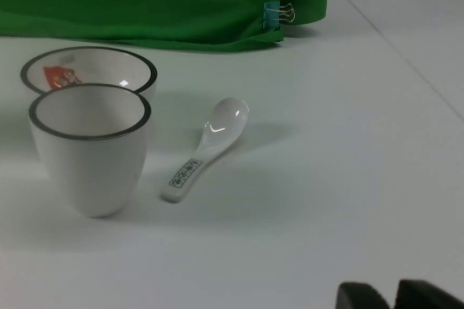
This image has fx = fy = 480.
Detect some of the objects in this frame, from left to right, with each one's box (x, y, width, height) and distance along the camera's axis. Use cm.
white bowl: [21, 46, 137, 55], 43.9 cm
white cup: [29, 84, 122, 133], 28.2 cm
white spoon: [161, 98, 88, 104], 43.9 cm
binder clip: [263, 1, 33, 29], 62.9 cm

